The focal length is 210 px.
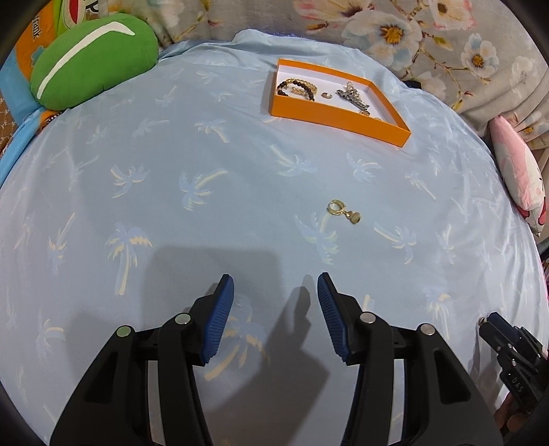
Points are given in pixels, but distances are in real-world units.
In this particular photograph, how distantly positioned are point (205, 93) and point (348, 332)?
0.334 meters

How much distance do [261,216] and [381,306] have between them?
11.4 cm

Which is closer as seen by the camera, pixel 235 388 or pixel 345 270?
pixel 235 388

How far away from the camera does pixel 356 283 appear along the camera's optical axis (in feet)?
0.465

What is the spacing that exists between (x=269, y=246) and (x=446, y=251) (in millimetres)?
193

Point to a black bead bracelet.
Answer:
(295, 90)

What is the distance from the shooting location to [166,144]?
0.193m

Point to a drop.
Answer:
[342,210]

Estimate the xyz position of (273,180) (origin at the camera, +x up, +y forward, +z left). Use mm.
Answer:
(37, 183, 1)

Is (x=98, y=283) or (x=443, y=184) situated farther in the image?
(x=443, y=184)

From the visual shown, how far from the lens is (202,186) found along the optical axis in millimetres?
169

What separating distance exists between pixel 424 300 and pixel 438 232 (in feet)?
0.296

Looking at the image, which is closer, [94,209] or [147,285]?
[147,285]

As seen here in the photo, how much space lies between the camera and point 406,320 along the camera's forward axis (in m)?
0.128

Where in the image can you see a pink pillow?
[518, 175]

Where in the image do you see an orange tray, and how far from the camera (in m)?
[328, 111], 0.235 m

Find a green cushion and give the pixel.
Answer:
[90,61]

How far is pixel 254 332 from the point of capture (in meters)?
0.115

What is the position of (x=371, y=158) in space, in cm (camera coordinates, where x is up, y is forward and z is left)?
(7.8, 22.9, -11.8)

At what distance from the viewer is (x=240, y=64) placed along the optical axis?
349 mm

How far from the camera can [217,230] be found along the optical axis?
0.149 metres

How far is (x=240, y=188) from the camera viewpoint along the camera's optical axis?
0.173m

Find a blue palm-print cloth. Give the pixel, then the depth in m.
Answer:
[171,171], 0.173 m
